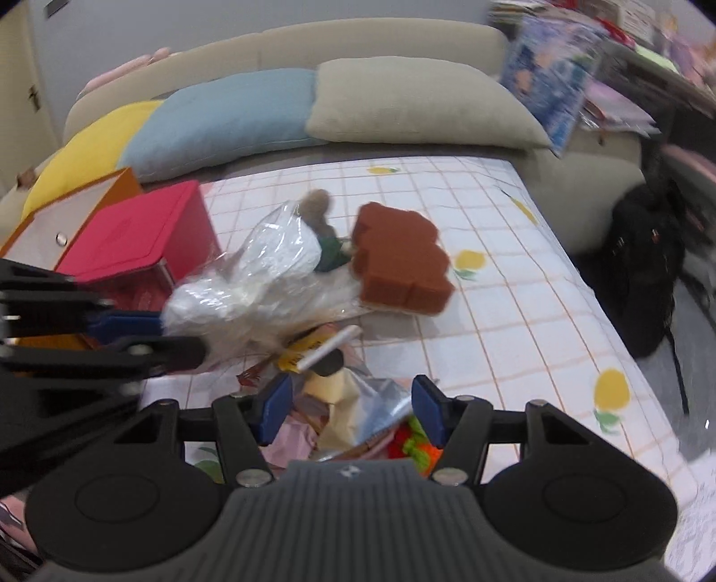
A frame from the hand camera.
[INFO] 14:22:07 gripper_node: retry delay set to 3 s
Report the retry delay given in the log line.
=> The retry delay is 3 s.
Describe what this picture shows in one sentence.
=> A black gripper with blue pads reaches over a pile of wrappers, a clear plastic bag and other items on a white checked cloth, with cushions on a sofa behind.
I want the one farther from the camera, the red box near 134,233 or the checked sheet near 515,314.
=> the checked sheet
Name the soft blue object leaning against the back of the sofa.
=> A blue cushion
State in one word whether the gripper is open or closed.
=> Open
